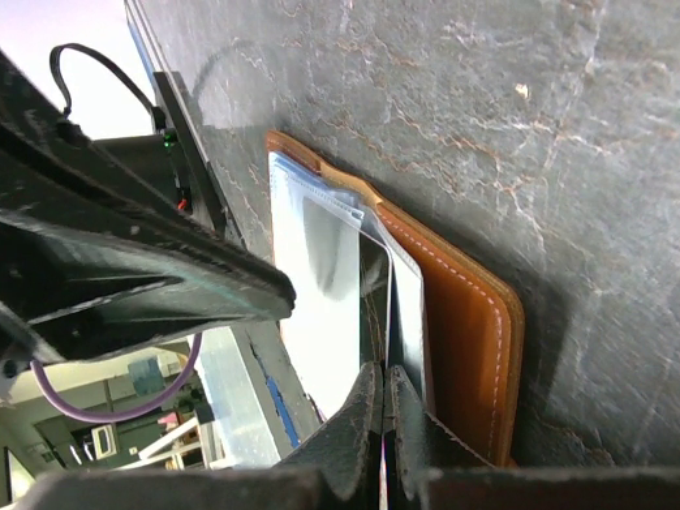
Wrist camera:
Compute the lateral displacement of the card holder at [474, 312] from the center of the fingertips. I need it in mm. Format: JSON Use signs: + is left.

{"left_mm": -19}

